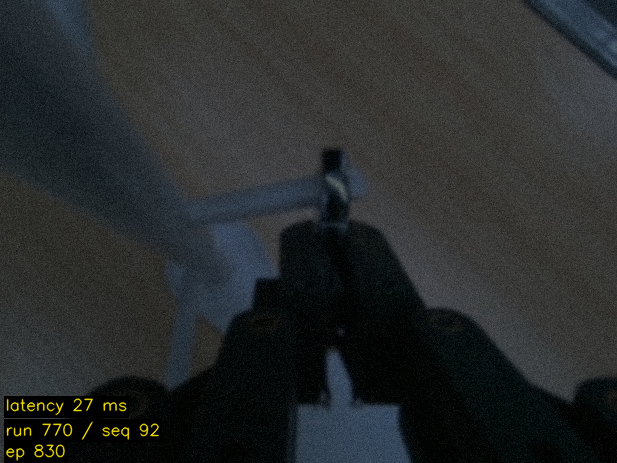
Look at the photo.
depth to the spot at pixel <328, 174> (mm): 98
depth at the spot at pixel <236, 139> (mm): 271
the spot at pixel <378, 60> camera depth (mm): 287
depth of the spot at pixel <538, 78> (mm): 290
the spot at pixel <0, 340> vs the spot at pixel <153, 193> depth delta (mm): 145
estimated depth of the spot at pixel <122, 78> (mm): 276
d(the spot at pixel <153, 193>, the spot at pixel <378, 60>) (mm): 236
